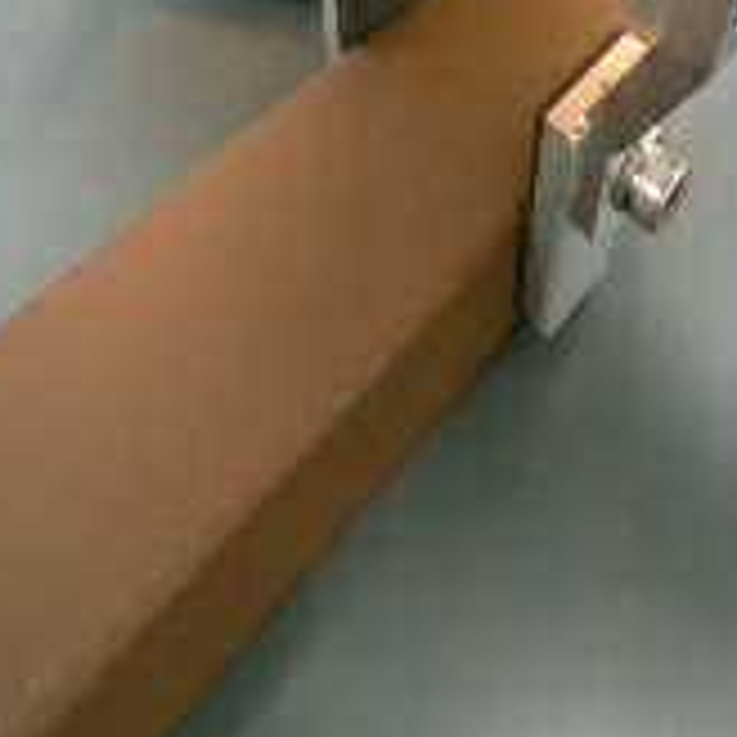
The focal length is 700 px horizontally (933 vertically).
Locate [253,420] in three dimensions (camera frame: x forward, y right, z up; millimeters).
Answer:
(108, -17, -6)

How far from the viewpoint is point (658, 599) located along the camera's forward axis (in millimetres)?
116

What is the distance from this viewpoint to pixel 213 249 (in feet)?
0.408

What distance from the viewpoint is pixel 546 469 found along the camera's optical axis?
0.421 ft

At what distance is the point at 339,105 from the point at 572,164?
0.051 metres

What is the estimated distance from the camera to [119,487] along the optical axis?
104mm

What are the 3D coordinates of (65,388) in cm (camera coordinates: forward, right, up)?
(11.3, -4.7, -0.2)

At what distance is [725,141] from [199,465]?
0.447 ft

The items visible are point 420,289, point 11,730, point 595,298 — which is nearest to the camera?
point 11,730

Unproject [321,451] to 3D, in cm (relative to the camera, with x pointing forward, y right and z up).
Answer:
(11.1, -0.7, -1.0)

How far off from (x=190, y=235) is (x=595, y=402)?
79 millimetres

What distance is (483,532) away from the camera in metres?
0.124

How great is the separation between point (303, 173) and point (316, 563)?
0.175 feet

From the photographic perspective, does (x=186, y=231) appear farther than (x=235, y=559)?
Yes

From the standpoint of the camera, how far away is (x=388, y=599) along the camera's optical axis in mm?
120

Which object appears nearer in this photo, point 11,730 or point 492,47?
point 11,730

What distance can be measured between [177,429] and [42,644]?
2.7 centimetres

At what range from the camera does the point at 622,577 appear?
119 mm

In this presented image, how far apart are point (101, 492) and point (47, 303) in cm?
3.1

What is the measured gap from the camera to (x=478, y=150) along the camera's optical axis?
132 mm

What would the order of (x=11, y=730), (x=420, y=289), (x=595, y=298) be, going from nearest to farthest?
(x=11, y=730) → (x=420, y=289) → (x=595, y=298)

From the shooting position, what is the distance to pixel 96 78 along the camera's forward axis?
183 mm

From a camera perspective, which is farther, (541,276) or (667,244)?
(667,244)
